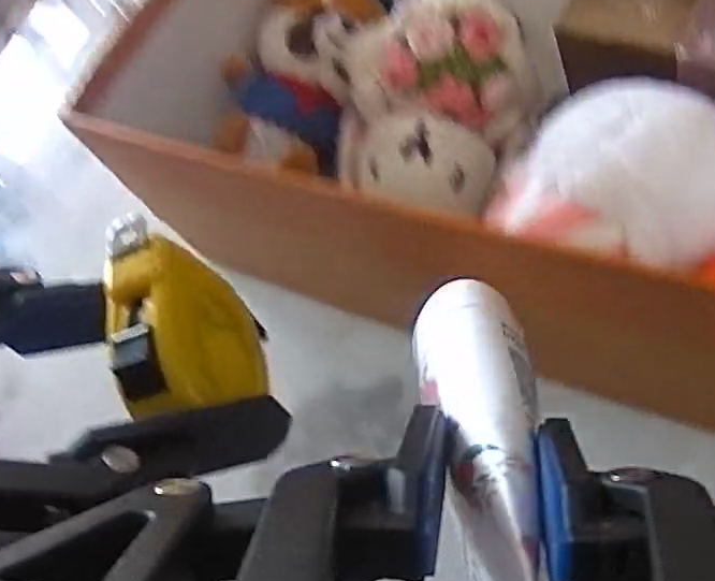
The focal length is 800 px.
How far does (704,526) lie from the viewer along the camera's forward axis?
76 millimetres

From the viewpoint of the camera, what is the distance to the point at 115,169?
1.092ft

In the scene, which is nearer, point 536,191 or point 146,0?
point 536,191

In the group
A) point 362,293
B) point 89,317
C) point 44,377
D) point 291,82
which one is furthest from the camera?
point 44,377

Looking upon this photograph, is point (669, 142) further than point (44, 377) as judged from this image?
No

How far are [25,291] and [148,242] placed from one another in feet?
0.167

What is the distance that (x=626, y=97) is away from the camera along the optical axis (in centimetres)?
26.9

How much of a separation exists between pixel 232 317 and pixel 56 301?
0.061 metres

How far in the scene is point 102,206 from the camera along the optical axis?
0.453 m

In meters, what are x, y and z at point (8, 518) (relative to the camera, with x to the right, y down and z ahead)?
(-0.075, 0.048, 0.155)

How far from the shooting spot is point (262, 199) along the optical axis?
271mm

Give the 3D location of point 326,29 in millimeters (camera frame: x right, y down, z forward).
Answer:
(-16, -120, 360)

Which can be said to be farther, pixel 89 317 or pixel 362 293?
pixel 362 293

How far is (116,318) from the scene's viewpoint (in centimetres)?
21.0

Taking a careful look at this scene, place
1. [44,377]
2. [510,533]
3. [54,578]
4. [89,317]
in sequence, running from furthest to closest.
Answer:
[44,377]
[89,317]
[510,533]
[54,578]

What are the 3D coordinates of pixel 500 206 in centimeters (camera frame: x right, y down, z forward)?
(5.1, -3.0, 28.6)

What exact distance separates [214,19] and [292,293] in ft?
0.437

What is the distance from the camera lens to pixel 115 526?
83 mm

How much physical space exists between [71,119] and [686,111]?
0.236 m

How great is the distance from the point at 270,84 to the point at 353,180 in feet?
0.236

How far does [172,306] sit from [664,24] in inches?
9.00

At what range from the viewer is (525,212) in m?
0.268

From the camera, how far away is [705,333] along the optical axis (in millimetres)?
198
